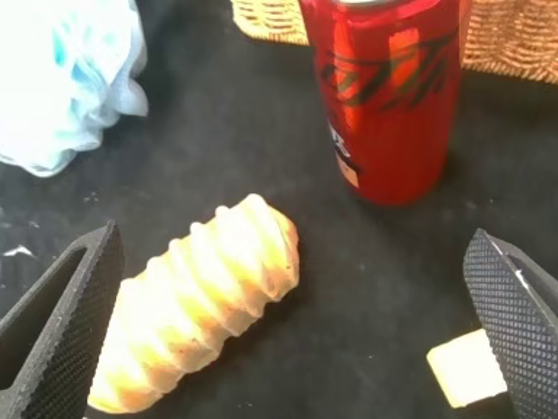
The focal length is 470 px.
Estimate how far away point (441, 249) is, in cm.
24.3
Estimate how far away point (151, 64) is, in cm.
33.0
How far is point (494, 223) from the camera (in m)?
0.238
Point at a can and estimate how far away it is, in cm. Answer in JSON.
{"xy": [385, 44], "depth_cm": 14.2}
